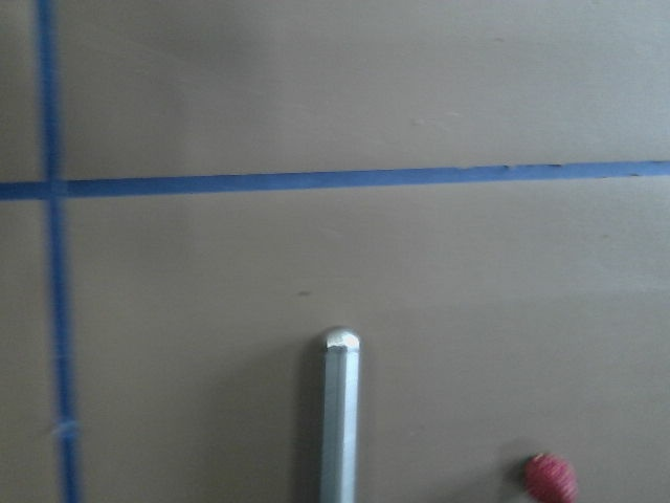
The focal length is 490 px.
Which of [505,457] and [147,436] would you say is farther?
[505,457]

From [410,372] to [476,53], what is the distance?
19.9 cm

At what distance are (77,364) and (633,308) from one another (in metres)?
0.350

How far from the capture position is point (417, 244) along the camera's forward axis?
299 mm

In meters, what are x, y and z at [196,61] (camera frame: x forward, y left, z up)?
(0.271, 0.078, 0.107)

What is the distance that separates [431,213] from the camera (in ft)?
0.981

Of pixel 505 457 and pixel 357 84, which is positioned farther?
pixel 505 457

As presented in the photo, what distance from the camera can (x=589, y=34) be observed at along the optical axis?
0.305 m

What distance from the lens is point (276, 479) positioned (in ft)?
0.973

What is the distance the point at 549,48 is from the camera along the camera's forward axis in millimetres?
302

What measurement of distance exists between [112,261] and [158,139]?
0.073 m

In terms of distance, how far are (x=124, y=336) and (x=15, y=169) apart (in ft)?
0.353

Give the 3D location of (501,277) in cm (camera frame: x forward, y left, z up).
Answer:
(31.0, -10.6, -1.5)

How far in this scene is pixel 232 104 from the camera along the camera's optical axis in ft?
0.905

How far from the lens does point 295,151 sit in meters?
0.283

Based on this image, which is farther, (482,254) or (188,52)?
(482,254)

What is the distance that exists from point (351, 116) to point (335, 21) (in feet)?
0.179

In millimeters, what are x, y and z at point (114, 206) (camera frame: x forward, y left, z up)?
(271, 123, 26)

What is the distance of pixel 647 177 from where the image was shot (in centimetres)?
32.0

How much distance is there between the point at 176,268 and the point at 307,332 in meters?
0.085

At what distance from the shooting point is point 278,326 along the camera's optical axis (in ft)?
0.951
